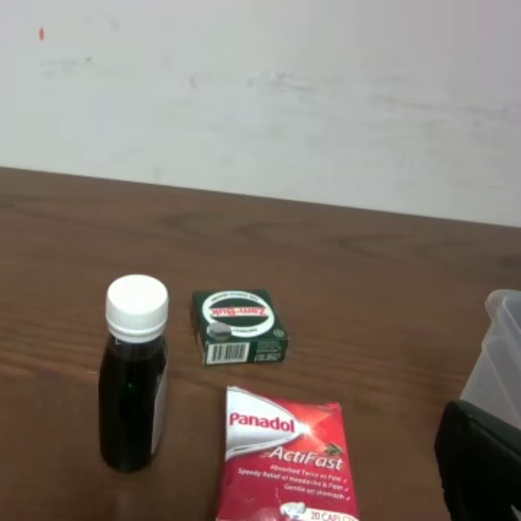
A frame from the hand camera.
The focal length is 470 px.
**Which side of the packet at (288, 484), right or left from the camera's view, can a gripper come in from sideways with no risk of bumping the bottle at (133, 368)?**
Right.

**Which of the packet at (288, 484) or the bottle at (133, 368) would come nearer the other if slid leftward in the camera's view?**
The packet.

